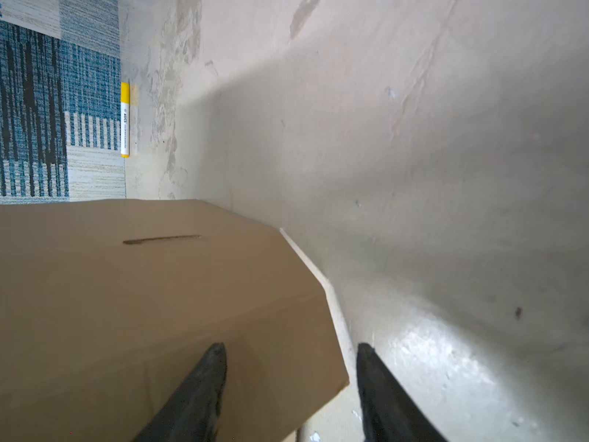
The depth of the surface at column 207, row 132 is 10.5 inches.
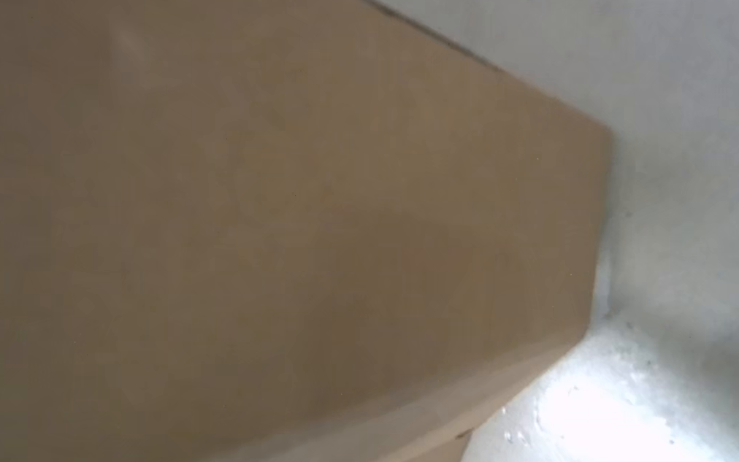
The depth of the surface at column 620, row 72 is 5.2 inches.
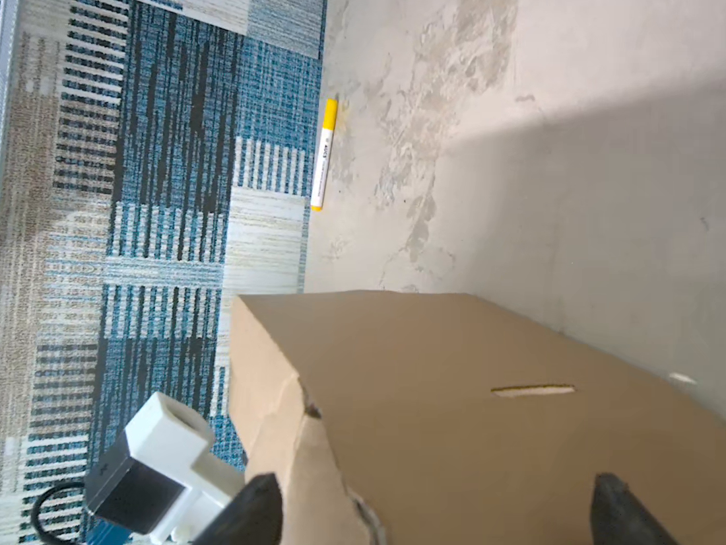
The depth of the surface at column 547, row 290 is 9.8 inches.
